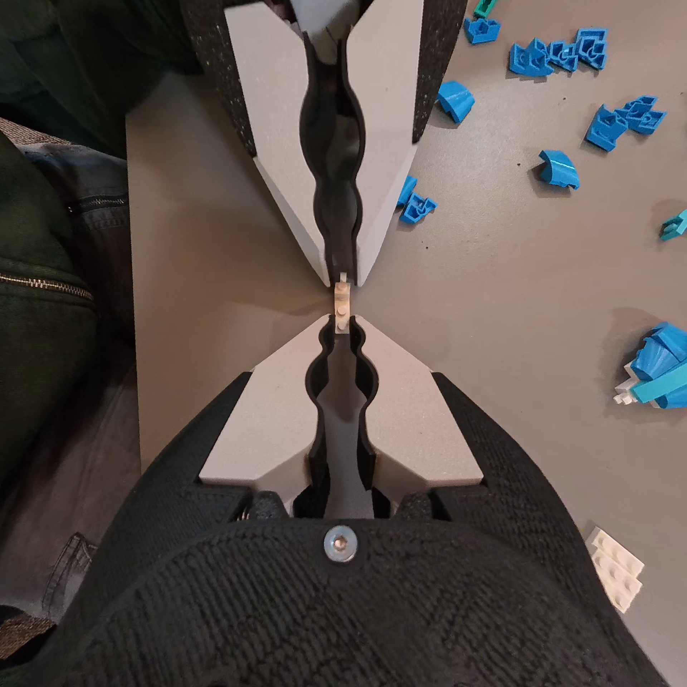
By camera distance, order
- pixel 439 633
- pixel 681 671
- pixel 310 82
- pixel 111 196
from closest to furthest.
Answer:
pixel 439 633, pixel 310 82, pixel 681 671, pixel 111 196

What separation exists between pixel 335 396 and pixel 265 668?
11.4 centimetres

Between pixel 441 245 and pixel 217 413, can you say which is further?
pixel 441 245

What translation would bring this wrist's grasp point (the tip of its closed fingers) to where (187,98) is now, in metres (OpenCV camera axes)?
(-0.093, -0.134, 0.020)

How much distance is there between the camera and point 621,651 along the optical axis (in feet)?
0.137

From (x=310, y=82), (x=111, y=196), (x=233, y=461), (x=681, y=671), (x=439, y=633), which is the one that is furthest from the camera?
(x=111, y=196)

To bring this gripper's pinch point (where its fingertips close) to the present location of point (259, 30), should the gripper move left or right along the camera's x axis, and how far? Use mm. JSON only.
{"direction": "left", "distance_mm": 27}

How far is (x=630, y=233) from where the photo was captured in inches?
6.30

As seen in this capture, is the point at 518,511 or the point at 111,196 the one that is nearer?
the point at 518,511

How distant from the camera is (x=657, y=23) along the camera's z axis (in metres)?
0.176

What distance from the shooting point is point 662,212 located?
0.529 ft

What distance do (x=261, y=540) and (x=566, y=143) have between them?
0.239 m

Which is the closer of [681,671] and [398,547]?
[398,547]

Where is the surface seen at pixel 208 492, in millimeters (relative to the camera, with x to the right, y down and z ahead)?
(-29, 32, 62)

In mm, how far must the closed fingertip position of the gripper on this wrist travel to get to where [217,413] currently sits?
87

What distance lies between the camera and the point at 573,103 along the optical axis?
0.170 meters

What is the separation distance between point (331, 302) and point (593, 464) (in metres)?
0.157

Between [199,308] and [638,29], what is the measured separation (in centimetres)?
31.1

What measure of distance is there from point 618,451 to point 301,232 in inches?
7.52

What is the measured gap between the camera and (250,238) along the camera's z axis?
0.532 ft

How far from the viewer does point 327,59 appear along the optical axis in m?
0.121

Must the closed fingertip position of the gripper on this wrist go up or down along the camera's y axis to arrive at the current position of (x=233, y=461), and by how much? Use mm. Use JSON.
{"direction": "down", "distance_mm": 41}

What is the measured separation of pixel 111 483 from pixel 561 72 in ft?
1.399

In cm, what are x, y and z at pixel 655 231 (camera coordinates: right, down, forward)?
(17.3, -6.2, 16.0)

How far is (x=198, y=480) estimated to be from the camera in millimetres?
64

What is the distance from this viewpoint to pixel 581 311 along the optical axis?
15.5 cm

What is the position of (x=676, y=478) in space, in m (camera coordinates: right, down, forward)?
(0.166, 0.067, 0.144)
